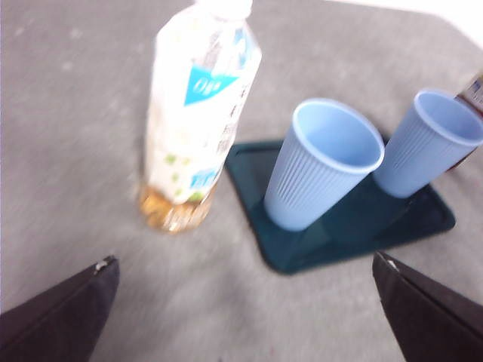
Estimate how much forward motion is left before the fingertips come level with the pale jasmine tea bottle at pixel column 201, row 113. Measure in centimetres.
around 10.3 cm
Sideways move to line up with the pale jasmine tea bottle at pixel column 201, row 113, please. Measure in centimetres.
left: 2.9 cm
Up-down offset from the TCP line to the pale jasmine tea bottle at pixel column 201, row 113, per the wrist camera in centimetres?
up: 3.7 cm
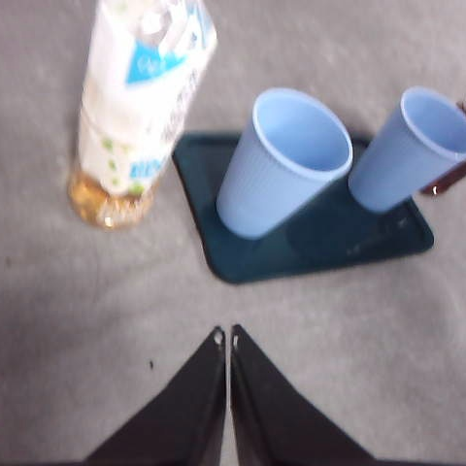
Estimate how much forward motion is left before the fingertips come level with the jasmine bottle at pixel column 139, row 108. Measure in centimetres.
around 15.0 cm
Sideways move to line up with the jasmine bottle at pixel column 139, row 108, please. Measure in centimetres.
left: 5.1 cm
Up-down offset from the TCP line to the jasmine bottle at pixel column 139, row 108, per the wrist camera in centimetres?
up: 5.0 cm
